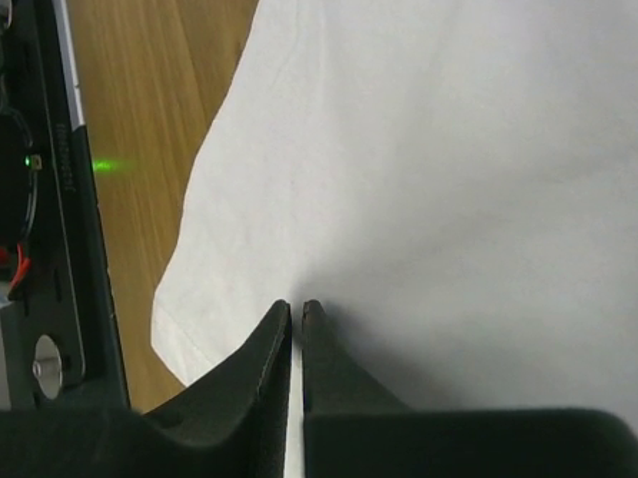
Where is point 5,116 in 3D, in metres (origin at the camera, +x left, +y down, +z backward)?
(0.144, -0.056, -0.254)

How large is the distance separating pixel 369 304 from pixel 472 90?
0.054 m

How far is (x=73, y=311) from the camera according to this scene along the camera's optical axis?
240 mm

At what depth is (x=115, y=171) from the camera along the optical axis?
0.227 meters

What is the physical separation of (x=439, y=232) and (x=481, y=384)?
0.109 feet

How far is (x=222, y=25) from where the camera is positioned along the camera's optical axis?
176 millimetres

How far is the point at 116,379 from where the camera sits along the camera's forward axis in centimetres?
23.1

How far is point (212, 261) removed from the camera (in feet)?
0.594

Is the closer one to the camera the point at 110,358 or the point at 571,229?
the point at 571,229

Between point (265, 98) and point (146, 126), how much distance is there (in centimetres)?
6.9

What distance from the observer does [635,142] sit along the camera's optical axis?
96 millimetres

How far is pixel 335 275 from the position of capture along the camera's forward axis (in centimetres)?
14.5

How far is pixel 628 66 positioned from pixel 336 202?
0.071m

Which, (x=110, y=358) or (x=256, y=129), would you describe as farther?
(x=110, y=358)

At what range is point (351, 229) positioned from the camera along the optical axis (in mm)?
140

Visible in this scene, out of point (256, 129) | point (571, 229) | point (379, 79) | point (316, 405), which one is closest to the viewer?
point (316, 405)

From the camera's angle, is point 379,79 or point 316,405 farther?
point 379,79

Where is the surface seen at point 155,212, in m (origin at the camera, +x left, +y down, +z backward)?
(0.061, -0.010, -0.208)

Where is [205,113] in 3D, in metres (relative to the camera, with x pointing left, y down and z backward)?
(0.037, -0.041, -0.184)

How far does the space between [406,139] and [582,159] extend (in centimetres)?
3.9

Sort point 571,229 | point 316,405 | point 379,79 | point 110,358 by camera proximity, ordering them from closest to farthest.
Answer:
1. point 316,405
2. point 571,229
3. point 379,79
4. point 110,358

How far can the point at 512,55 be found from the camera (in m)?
0.111

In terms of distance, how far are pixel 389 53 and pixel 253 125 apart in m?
0.050
